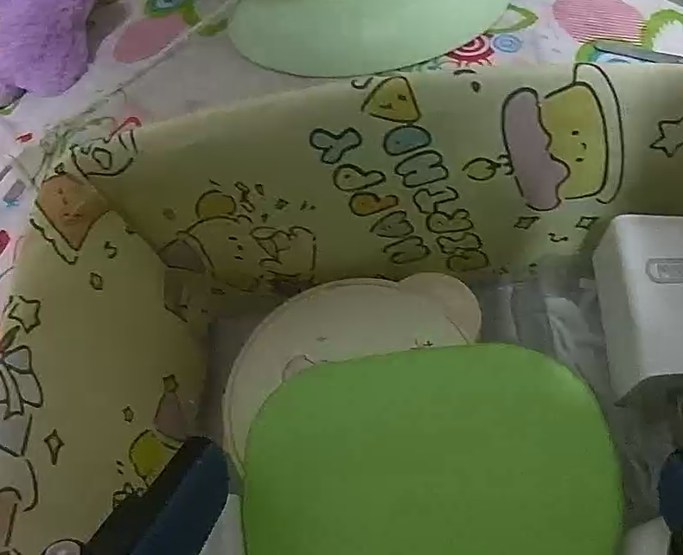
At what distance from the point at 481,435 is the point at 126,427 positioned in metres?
0.092

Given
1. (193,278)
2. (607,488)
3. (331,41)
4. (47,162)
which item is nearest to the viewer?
(607,488)

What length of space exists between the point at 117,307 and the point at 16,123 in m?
0.279

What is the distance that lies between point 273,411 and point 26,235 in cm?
7.7

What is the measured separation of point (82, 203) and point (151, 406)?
6.0cm

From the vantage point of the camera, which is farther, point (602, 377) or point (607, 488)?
point (602, 377)

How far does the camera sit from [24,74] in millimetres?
303

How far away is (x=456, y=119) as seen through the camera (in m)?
0.115

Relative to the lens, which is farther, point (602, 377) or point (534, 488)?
point (602, 377)

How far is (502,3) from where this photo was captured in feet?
0.877

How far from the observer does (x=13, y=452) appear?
9.2 centimetres

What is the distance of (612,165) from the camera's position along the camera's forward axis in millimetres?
123

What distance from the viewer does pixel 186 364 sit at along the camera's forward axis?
0.167 meters

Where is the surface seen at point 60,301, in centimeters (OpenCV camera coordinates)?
(-6.9, 0.5, 11.6)

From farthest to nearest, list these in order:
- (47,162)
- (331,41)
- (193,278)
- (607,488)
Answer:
1. (47,162)
2. (331,41)
3. (193,278)
4. (607,488)

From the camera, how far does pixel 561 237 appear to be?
0.485 feet

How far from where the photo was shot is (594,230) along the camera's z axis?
0.475 feet

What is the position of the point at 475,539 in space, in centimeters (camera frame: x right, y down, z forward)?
(2.8, 5.9, 10.6)

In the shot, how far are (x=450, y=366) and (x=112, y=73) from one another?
1.002 feet

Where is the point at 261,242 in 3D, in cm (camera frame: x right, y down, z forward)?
(-2.3, -1.0, 15.0)

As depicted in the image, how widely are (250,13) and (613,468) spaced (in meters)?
0.297

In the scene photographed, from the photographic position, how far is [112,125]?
11.21 inches

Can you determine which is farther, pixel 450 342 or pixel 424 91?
pixel 450 342
